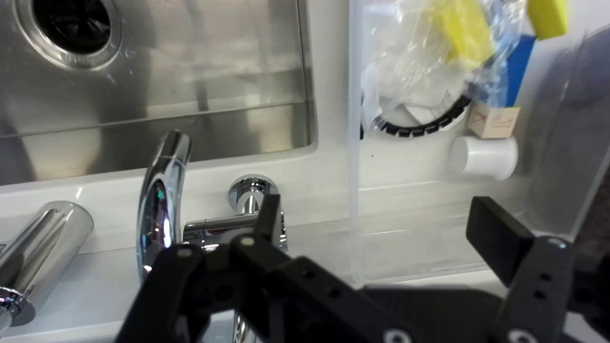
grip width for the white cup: 37 mm
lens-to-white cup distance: 352 mm
